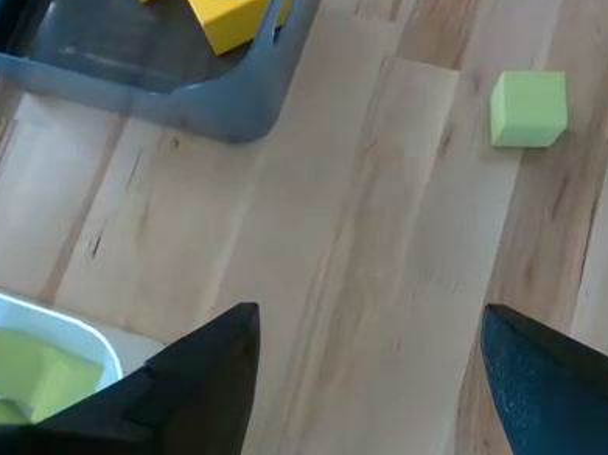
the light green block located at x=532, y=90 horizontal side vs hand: right
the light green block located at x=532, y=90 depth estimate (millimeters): 249
